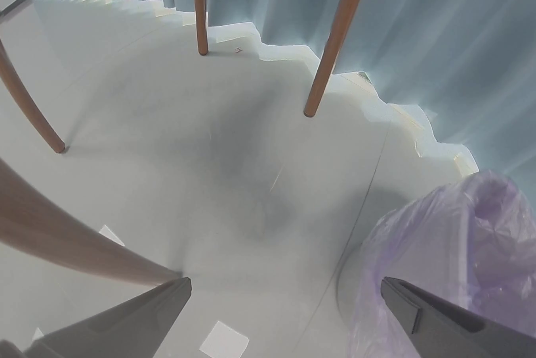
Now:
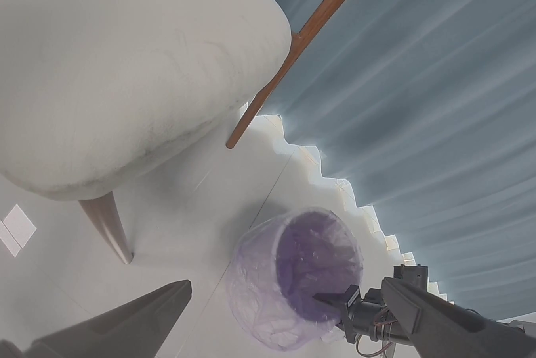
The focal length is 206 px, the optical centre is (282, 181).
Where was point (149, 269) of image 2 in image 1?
[207, 296]
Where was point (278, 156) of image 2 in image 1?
[374, 125]
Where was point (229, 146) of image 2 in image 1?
[309, 113]
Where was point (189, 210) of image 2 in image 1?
[264, 204]
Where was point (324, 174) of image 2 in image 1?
[439, 139]
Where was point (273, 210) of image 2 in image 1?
[386, 198]
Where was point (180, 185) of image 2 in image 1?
[248, 171]
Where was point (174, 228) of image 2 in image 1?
[243, 232]
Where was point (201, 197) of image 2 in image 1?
[280, 185]
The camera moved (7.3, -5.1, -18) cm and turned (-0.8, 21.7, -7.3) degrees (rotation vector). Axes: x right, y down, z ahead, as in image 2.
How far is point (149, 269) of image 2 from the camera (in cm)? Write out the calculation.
In image 1: (207, 296)
Lens distortion: too large to triangulate
Estimated depth ≈ 39.0 cm
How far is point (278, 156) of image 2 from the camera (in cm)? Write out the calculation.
In image 1: (374, 125)
Lens distortion: too large to triangulate
Estimated depth ≈ 74.6 cm
